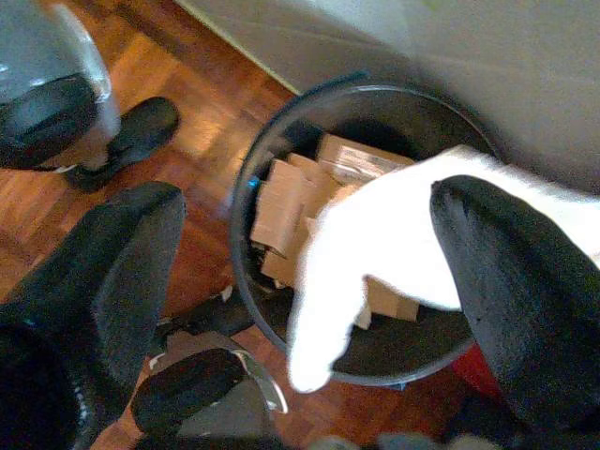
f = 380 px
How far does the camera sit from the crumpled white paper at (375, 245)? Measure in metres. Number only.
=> 0.283
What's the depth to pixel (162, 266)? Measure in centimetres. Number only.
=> 8.8
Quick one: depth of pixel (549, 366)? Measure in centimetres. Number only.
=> 6.2
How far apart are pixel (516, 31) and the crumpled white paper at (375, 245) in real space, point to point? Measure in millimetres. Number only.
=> 175
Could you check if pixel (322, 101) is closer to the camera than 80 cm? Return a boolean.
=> True
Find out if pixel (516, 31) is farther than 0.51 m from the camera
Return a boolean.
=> False
